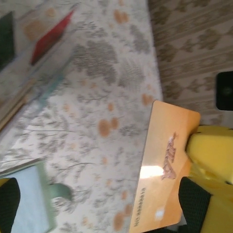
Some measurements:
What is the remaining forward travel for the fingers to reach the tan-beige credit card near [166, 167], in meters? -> Roughly 0.03 m
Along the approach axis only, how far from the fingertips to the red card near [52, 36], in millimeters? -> Roughly 183 mm
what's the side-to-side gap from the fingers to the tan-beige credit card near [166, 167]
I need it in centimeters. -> 5 cm right
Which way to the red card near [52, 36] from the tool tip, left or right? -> Left
